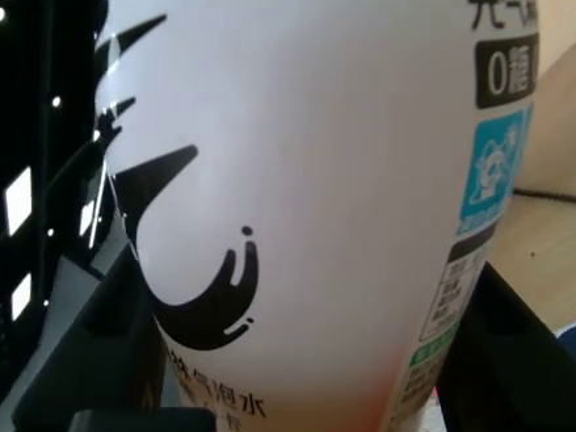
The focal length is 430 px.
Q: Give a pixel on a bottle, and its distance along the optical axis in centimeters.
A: (316, 143), 5 centimeters
